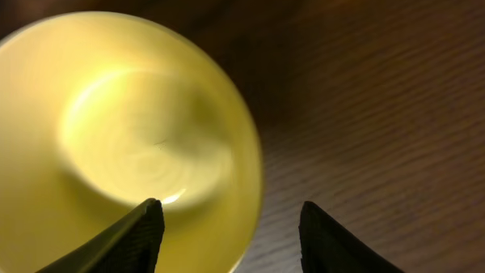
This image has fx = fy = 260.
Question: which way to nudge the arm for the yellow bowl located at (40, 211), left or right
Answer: Left

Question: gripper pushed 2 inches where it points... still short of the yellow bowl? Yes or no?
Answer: No

